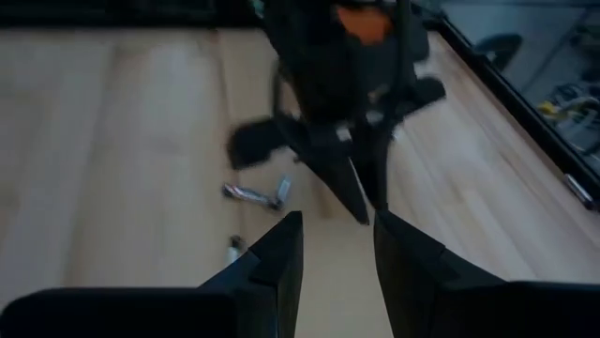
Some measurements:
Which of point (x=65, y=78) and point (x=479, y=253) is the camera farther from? point (x=65, y=78)
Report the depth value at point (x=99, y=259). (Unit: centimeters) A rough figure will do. 24
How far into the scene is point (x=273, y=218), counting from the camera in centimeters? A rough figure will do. 28
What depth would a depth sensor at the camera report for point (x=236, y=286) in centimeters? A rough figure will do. 6
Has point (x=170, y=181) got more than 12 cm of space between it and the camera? Yes
